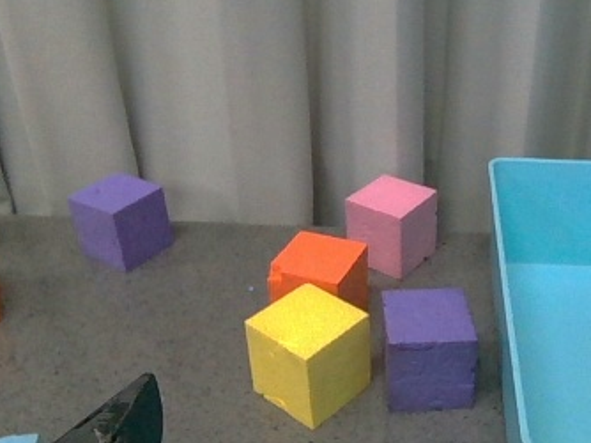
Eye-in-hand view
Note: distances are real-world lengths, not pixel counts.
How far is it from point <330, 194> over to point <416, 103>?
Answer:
140 mm
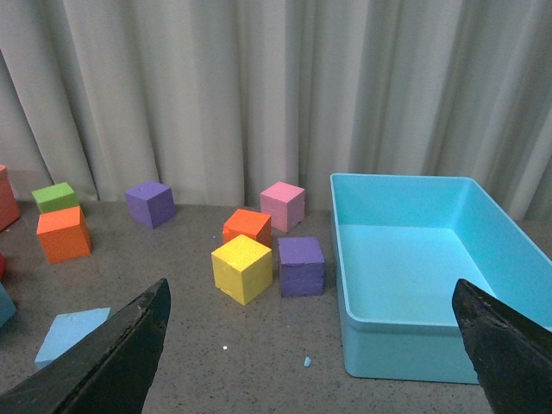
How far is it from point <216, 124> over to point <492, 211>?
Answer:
474 mm
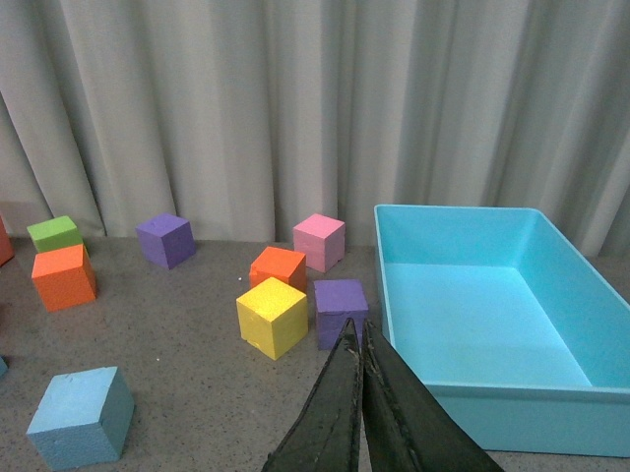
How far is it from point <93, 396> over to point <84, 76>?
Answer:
445 mm
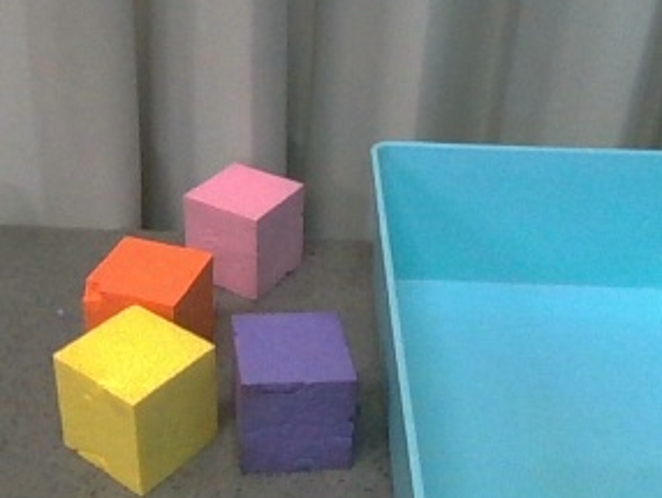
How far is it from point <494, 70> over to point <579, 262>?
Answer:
160 mm
